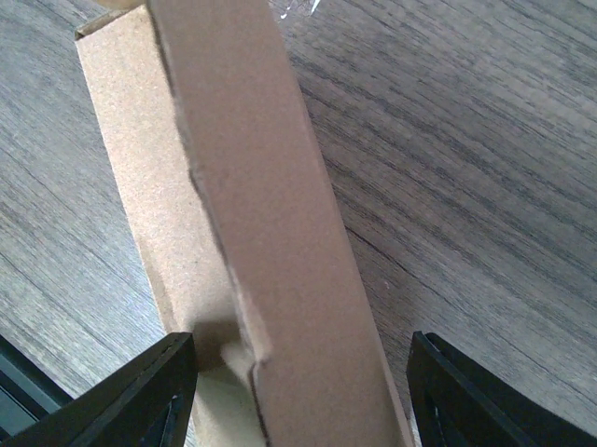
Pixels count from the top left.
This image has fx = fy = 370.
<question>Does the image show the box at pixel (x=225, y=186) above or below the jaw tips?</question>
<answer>The box at pixel (x=225, y=186) appears above the jaw tips in the image.</answer>
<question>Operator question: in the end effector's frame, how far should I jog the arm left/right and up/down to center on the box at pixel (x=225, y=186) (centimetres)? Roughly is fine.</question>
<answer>You'd move 2 cm left and 4 cm up.</answer>
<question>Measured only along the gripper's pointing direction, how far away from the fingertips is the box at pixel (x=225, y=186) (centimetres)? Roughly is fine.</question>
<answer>1 cm along the approach axis.</answer>
